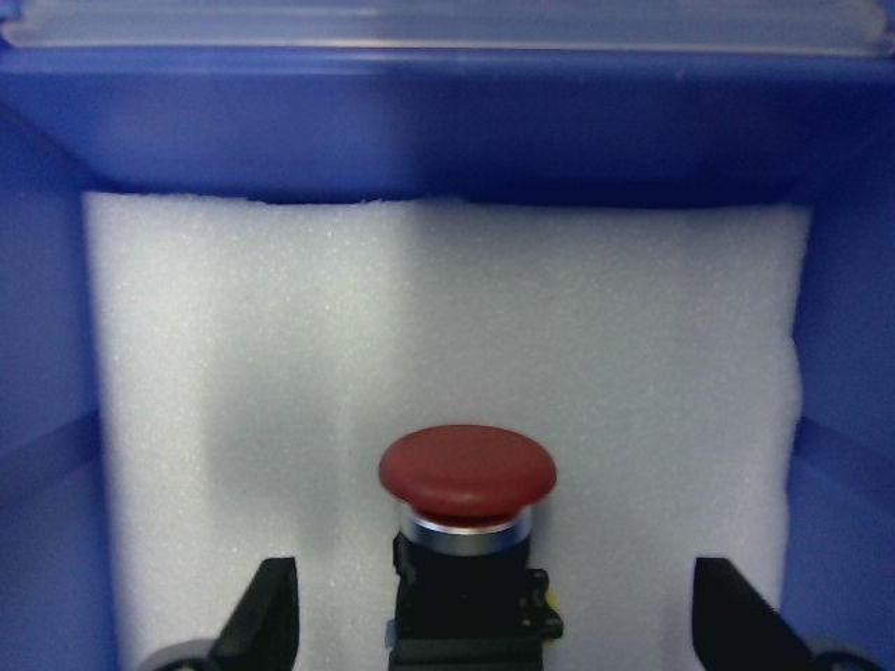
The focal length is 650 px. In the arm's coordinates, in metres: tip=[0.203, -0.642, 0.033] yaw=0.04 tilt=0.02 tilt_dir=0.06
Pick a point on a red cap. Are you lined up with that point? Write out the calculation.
Red cap: pixel (462, 474)
Spot straight below the gripper: (501, 570)
Gap right in the picture ≈ -0.010 m
Gap up in the picture ≈ 0.033 m
Picture right, in the arm's axes = (cos(yaw), sin(yaw)) = (cos(0.04), sin(0.04)) = (0.999, 0.040)
Picture up, in the arm's axes = (-sin(yaw), cos(yaw)) = (-0.040, 0.999)
Move = gap right * picture right + gap up * picture up = -0.010 * (0.999, 0.040) + 0.033 * (-0.040, 0.999) = (-0.011, 0.033) m
Goal = tip + move = (0.203, -0.642) + (-0.011, 0.033) = (0.192, -0.609) m
Distance to move = sqrt((-0.011)^2 + 0.033^2) = 0.035 m
Lined up (within 0.02 m)? 0.035 >= 0.02, so no
